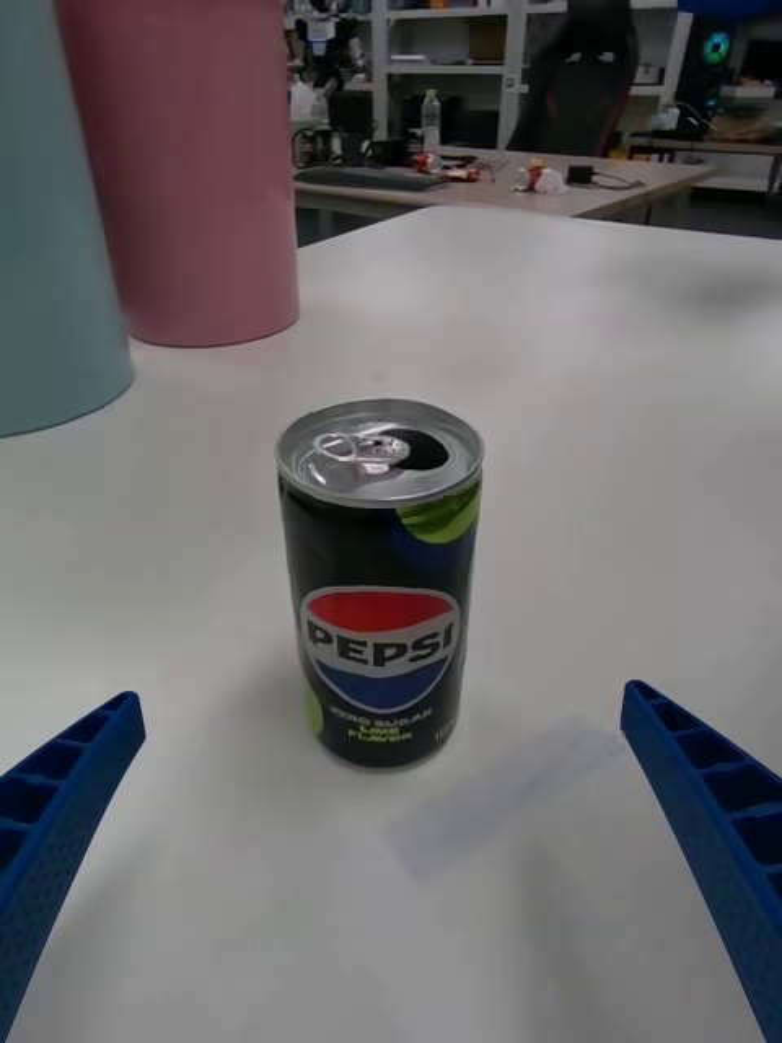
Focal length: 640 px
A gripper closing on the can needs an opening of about 1.9 inches.
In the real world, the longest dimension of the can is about 4.4 inches.
